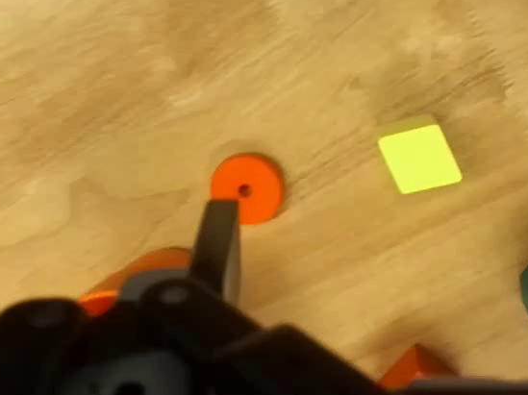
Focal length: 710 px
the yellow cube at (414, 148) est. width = 3 cm.
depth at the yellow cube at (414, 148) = 32 cm.
